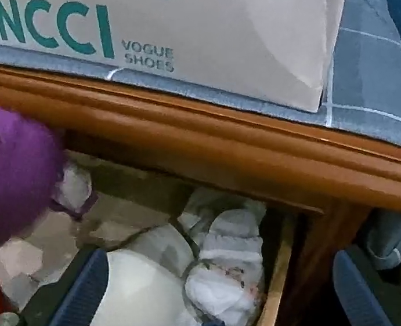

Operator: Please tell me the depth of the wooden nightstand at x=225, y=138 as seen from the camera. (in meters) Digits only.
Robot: 0.185
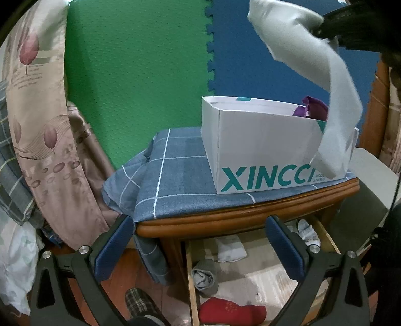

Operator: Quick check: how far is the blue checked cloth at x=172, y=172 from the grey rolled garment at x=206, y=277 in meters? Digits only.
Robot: 0.202
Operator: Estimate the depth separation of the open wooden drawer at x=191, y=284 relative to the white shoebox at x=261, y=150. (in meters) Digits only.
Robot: 0.035
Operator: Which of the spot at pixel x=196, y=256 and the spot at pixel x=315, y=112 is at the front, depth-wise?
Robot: spot at pixel x=315, y=112
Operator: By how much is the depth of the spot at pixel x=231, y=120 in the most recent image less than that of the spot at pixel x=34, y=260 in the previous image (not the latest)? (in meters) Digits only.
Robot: 0.187
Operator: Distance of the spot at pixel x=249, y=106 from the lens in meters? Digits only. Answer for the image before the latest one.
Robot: 0.185
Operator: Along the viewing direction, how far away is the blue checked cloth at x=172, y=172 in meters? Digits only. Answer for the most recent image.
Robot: 0.262
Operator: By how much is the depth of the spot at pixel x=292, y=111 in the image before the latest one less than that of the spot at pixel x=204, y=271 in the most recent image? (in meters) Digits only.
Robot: 0.052
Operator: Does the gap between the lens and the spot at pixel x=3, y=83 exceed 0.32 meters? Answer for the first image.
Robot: no
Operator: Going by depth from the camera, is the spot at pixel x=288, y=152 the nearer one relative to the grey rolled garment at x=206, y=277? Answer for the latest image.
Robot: yes
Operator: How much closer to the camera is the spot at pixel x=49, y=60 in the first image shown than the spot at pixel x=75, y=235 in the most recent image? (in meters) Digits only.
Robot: 0.185
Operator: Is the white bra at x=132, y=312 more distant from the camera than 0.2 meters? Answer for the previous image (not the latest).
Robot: yes
